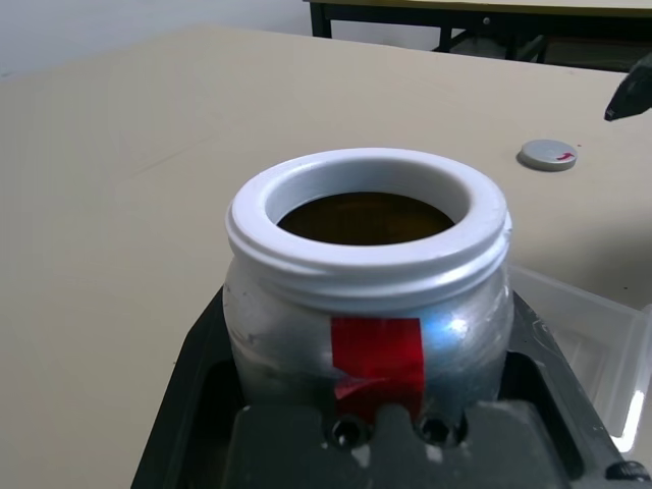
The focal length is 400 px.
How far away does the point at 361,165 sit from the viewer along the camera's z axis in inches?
3.78

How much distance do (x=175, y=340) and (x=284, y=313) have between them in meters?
0.192

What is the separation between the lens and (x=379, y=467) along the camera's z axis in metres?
0.054

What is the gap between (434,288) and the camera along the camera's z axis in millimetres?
65

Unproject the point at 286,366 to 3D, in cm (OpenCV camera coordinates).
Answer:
(-0.7, 2.1, 7.1)

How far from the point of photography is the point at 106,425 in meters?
0.198

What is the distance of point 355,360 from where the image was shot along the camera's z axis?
0.067 metres

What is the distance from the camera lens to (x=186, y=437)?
6.6 centimetres

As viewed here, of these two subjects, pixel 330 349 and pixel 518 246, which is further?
pixel 518 246

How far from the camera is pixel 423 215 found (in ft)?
0.317

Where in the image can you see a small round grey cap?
[549, 153]

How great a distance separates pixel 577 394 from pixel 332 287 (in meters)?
0.047

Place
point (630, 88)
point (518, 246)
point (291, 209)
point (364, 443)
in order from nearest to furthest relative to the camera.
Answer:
point (364, 443)
point (291, 209)
point (630, 88)
point (518, 246)

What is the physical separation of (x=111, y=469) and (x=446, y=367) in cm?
18.3

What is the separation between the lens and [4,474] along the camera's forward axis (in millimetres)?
182

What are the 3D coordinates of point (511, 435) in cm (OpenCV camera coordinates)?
(2.6, 2.7, 5.7)

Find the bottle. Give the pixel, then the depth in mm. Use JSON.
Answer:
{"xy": [367, 295], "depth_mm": 65}

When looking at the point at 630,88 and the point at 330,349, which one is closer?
the point at 330,349
